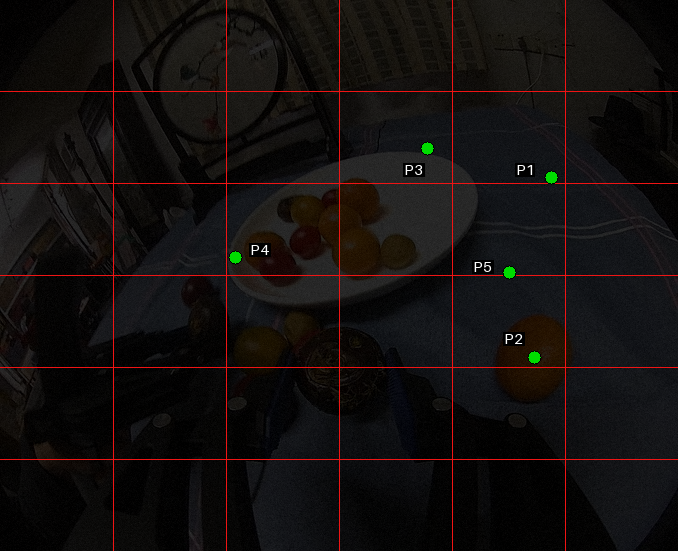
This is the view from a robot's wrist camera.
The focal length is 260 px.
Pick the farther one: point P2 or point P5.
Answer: point P5
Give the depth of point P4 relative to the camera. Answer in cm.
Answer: 25
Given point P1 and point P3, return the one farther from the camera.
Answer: point P3
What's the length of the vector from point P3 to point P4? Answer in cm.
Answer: 34
